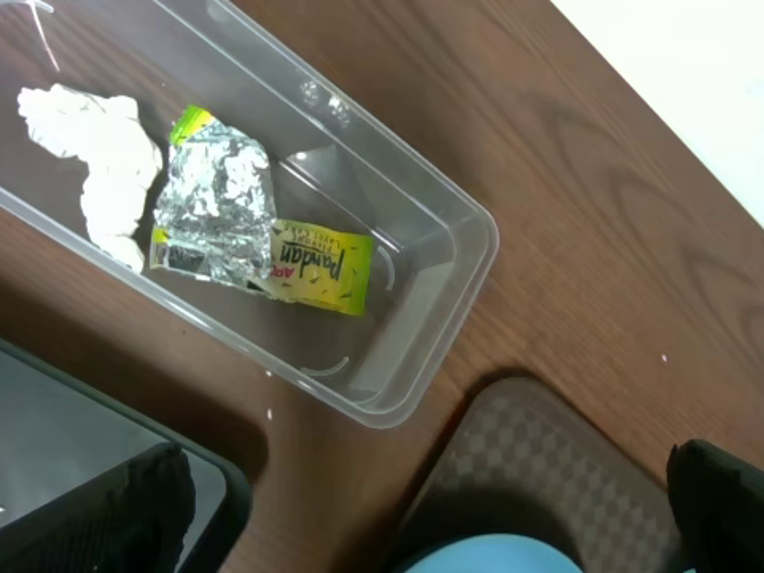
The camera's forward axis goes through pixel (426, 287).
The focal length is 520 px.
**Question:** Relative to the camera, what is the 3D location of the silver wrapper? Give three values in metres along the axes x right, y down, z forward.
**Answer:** (-0.118, -0.049, 0.290)

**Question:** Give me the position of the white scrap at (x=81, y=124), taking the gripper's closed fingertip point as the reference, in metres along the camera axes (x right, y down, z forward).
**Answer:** (-0.176, -0.117, 0.167)

